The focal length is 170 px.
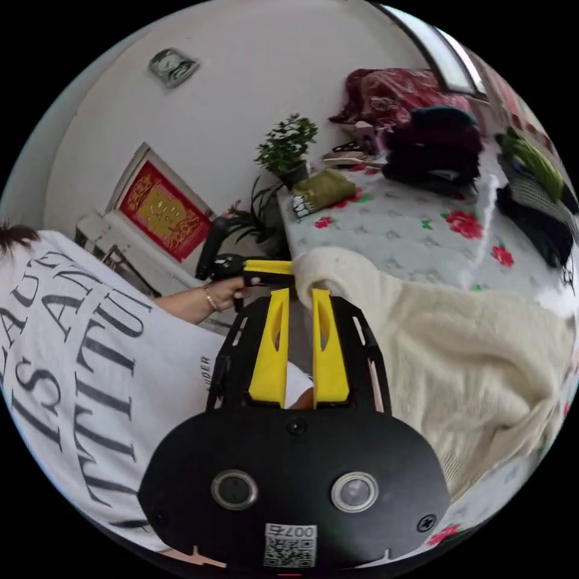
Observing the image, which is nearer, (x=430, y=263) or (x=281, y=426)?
(x=281, y=426)

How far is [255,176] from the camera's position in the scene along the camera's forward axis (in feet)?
4.527

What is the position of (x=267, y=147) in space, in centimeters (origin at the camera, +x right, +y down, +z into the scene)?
(-13.9, -102.7, 90.6)

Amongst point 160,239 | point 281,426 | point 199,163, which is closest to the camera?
point 281,426

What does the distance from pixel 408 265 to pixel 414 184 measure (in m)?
0.537

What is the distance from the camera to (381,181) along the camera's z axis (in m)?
0.750

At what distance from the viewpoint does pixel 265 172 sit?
132.5cm

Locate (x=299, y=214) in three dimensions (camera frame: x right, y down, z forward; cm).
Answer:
(6.7, -45.0, 87.9)

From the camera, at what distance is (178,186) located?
1.388m

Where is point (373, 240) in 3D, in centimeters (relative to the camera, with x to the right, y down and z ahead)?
(32.5, -20.9, 57.6)

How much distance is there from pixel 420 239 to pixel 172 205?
2.227 meters

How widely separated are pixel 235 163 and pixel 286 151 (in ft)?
2.117

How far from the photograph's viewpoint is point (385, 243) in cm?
53.9

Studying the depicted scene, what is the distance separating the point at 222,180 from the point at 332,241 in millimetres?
1387

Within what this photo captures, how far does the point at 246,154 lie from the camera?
121.5cm

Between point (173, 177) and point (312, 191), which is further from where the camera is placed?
point (173, 177)

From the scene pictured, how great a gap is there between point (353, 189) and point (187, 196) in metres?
1.736

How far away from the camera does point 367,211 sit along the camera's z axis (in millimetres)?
674

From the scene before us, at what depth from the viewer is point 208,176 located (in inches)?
51.21

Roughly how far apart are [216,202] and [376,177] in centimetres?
148.1

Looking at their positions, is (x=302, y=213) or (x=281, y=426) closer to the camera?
(x=281, y=426)

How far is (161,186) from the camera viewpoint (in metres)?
1.302

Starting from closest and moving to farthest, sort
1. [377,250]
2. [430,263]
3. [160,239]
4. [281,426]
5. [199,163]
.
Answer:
1. [281,426]
2. [430,263]
3. [377,250]
4. [199,163]
5. [160,239]
